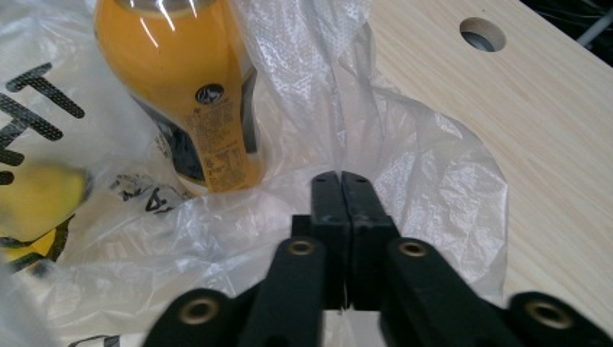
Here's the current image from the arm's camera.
I want to know how far the bottle near x=195, y=94 is from the camera. (in centimetres)
=> 11.2
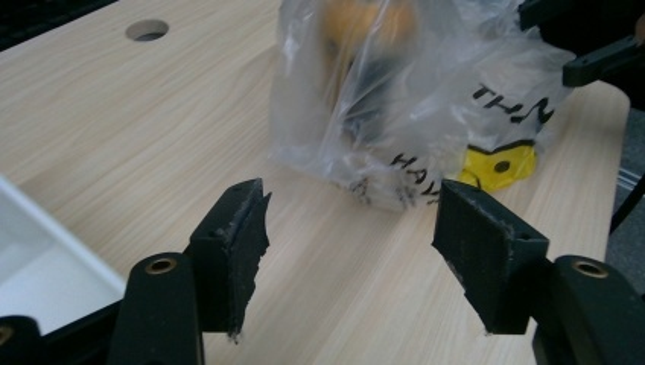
I want to know how far the spot at pixel x=54, y=60 is from the camera. (in centimetres)
=> 35.4
